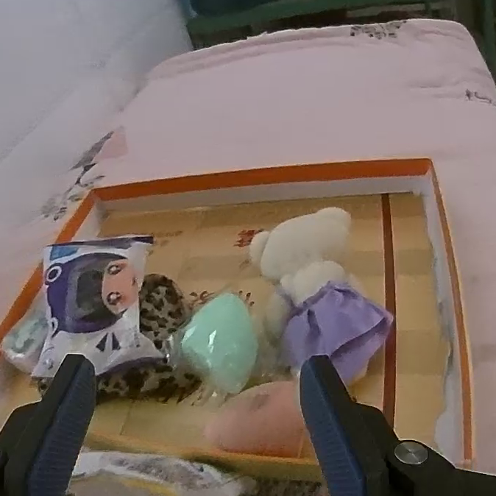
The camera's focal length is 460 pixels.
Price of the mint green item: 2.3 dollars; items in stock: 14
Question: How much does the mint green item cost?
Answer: 2.3 dollars

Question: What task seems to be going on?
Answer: Picking up or sorting small soft items

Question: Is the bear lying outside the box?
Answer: No, the bear is inside the box.

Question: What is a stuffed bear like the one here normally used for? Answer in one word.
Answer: Playing

